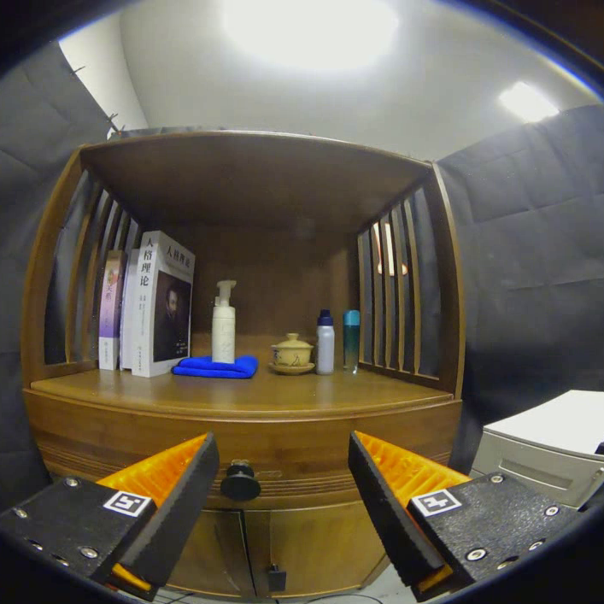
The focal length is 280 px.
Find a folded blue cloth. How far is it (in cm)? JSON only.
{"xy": [215, 366], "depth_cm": 44.4}
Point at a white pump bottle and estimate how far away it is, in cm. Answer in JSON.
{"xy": [222, 324], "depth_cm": 50.4}
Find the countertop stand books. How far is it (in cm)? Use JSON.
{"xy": [155, 307], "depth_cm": 41.6}
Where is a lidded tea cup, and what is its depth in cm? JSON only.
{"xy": [292, 352], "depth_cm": 50.0}
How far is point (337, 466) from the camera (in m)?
0.26
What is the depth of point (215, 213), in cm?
55.0
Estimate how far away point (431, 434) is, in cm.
28.0
